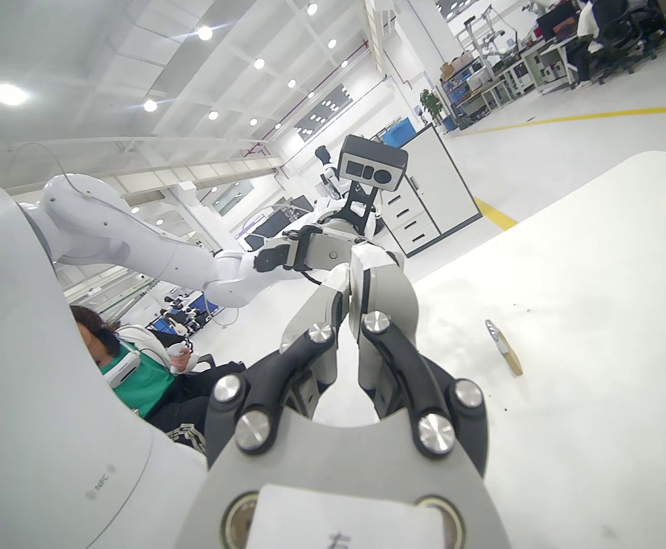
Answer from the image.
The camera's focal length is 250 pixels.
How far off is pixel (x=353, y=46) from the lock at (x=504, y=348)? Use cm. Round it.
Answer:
776cm
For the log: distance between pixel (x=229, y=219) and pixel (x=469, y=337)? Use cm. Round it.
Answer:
662cm
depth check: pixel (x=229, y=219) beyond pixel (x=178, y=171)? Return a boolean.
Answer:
true
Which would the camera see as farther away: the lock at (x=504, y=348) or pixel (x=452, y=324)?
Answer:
pixel (x=452, y=324)
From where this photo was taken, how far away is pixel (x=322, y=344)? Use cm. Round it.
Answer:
8cm
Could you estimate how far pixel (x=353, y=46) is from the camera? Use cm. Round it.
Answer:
583cm
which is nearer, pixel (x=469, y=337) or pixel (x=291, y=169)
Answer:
pixel (x=469, y=337)
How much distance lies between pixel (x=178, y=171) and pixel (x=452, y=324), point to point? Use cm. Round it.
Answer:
609cm
